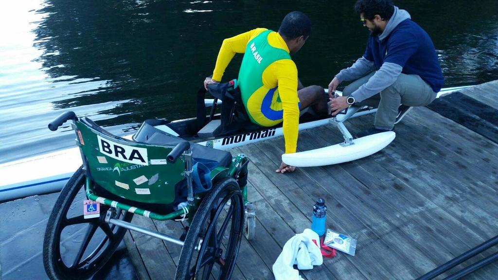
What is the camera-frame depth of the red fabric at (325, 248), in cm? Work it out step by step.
Edges: (320, 238), (335, 255)
Real size across the line of sight ≈ 14.6 cm
Apparent size = √((335 − 320)² + (255 − 238)²) = 23 px
Focal length ≈ 400 px
Depth = focal length × real size / apparent size = 400 × 14.6 / 23 = 253.9 cm
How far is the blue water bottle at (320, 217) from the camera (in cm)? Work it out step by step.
Edges: (321, 198), (319, 237)
Real size across the line of sight ≈ 25.1 cm
Apparent size = √((321 − 319)² + (237 − 198)²) = 39 px
Depth = focal length × real size / apparent size = 400 × 25.1 / 39 = 257.4 cm
